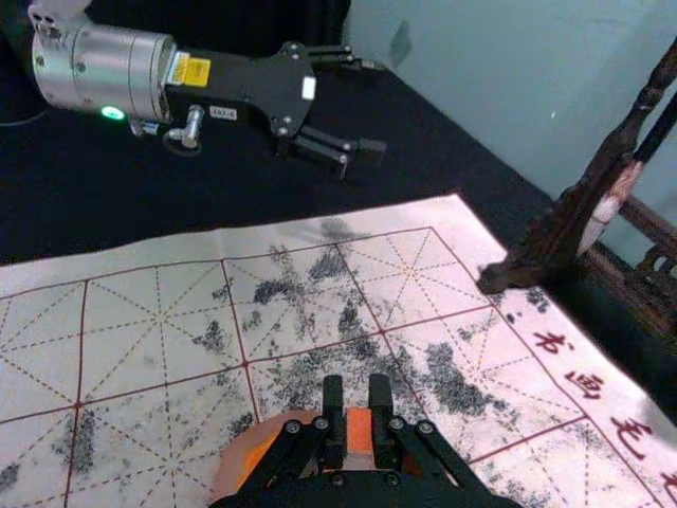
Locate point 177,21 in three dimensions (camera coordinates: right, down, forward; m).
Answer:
(-0.298, -0.437, 0.775)

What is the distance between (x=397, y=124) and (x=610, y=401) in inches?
15.85

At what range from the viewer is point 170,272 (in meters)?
0.32

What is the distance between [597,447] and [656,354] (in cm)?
10.4

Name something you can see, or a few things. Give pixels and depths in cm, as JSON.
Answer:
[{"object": "orange-ended block", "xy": [360, 431], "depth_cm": 15.1}]

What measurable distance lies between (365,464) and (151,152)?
1.325 ft

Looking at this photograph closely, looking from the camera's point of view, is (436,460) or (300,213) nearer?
(436,460)

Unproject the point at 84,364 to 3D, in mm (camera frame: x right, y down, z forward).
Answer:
(-158, 69, 260)

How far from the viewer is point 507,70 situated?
478 millimetres

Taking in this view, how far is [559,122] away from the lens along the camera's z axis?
0.42 meters

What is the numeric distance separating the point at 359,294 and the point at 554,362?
147 millimetres

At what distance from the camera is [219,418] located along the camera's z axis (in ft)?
0.80

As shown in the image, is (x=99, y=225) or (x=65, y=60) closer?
(x=65, y=60)

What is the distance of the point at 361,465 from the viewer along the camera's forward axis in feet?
0.48

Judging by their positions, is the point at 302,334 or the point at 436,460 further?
the point at 302,334

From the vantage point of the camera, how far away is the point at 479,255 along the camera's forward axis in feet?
1.21

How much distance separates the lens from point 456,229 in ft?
1.29

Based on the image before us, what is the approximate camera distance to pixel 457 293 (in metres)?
0.33
